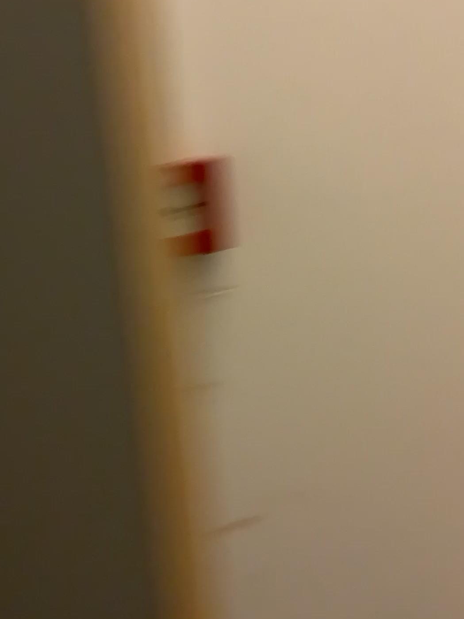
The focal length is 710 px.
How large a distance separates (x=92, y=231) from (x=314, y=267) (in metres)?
0.51

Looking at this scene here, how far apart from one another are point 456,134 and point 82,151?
58cm

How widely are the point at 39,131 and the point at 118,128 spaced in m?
0.03

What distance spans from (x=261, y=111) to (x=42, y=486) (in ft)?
1.66

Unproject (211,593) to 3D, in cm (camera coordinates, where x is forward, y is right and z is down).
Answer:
(76, -2, 30)

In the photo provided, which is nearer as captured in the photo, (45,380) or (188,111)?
(45,380)

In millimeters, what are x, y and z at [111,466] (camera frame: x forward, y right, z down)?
(235, -39, 51)

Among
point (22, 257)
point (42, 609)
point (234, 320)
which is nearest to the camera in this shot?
point (22, 257)

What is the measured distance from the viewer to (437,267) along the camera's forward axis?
28.7 inches

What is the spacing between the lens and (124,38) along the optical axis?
0.20 m

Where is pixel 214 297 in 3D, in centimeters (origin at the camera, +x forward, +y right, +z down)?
(71, -2, -1)

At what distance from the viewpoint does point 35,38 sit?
202 mm

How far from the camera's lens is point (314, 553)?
0.79 metres

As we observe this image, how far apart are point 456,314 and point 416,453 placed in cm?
16

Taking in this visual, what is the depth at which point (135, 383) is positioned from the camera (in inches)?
8.9

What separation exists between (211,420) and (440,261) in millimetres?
290

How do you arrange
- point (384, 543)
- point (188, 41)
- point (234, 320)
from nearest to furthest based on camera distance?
point (188, 41) < point (234, 320) < point (384, 543)

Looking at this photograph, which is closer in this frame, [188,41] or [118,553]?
[118,553]

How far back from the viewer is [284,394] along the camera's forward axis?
29.3 inches

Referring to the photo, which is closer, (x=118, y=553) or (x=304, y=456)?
(x=118, y=553)

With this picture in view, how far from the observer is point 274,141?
0.68 meters

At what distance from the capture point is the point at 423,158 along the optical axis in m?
0.70

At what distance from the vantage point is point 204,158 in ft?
2.21
